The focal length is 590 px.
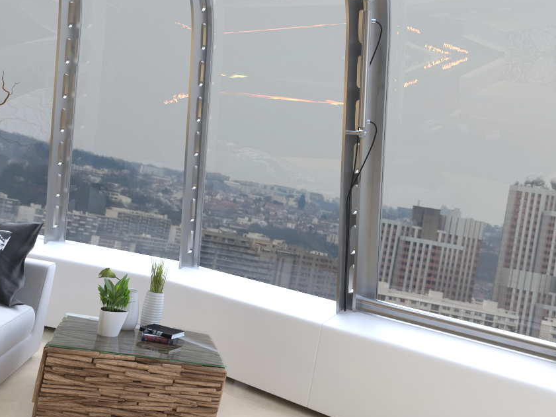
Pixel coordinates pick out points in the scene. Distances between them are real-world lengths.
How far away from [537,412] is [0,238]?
3363 millimetres

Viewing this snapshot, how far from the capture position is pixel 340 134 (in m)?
4.32

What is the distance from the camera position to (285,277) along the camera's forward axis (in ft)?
15.9

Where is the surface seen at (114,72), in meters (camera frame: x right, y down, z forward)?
(-1.42, -1.18, 5.07)

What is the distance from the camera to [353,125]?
4010 millimetres

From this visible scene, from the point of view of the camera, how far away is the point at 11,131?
208 inches

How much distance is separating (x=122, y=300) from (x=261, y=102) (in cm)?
201

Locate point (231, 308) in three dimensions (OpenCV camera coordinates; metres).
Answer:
(-0.35, 0.77, 4.48)

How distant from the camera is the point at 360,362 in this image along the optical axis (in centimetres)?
384

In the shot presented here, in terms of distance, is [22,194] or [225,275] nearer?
[225,275]

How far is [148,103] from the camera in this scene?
5105mm

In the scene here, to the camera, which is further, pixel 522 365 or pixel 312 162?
pixel 312 162

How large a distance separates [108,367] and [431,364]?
1.89 m

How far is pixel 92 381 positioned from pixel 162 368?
368 mm

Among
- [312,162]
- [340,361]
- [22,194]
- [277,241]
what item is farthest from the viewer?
[22,194]

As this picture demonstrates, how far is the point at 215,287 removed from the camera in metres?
4.72

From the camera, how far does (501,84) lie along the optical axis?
11.8 ft

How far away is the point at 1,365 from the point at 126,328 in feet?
2.38

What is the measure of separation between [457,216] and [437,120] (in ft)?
2.13

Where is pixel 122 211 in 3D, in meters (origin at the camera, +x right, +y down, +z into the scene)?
(-1.43, 0.03, 5.38)

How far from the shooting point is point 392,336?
3.83m

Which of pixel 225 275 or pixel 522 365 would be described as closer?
pixel 522 365

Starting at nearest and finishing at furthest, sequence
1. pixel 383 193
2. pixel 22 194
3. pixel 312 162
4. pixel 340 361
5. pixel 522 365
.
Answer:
1. pixel 522 365
2. pixel 340 361
3. pixel 383 193
4. pixel 312 162
5. pixel 22 194
